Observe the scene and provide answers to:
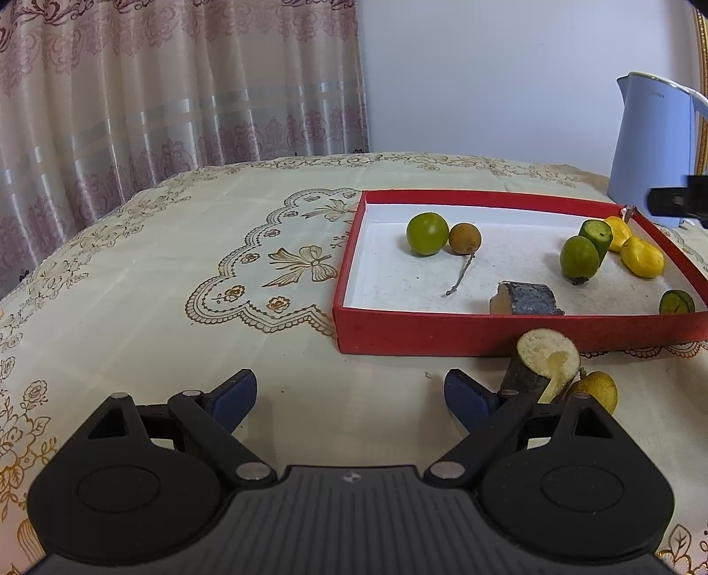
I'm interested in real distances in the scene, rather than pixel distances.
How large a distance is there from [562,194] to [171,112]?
911 millimetres

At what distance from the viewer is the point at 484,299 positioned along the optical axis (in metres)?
0.21

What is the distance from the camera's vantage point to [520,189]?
0.41 meters

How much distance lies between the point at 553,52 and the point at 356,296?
1227mm

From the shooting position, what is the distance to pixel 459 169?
48.9 centimetres

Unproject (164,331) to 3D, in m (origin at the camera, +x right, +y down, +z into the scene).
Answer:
(-0.137, 0.028, 0.214)

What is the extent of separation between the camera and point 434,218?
0.25m

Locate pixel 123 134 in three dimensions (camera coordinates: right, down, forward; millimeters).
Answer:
(-577, -401, 616)

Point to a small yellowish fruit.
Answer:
(595,389)

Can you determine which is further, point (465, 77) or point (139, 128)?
point (465, 77)

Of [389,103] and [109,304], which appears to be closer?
[109,304]

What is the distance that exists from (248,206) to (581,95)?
1.19 m

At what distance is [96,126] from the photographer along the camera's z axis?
1.723ft

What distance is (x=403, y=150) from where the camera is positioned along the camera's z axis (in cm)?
124.0

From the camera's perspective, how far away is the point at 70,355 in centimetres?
19.1

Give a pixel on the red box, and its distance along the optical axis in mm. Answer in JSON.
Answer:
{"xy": [443, 339], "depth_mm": 167}

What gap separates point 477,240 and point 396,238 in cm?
7.5

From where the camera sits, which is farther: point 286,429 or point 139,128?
point 139,128

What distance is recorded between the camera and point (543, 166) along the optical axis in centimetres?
53.3
